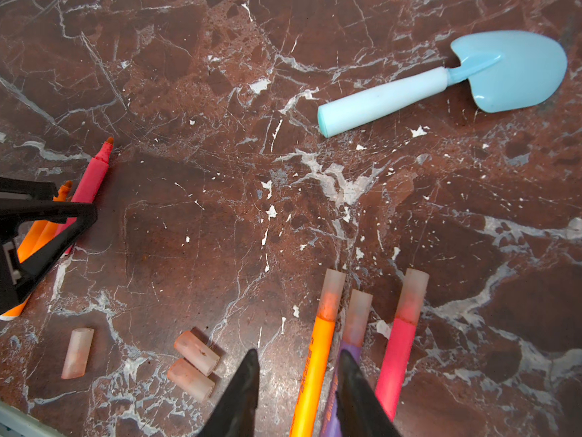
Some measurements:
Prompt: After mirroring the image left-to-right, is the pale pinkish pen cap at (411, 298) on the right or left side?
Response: Left

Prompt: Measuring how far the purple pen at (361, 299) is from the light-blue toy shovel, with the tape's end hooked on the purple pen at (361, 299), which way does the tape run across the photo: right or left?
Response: Right

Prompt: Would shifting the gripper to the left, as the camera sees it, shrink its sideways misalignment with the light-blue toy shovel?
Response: No

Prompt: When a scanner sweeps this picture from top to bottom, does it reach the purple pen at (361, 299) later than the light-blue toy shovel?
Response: Yes

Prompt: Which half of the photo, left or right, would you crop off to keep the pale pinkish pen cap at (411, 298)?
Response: Left

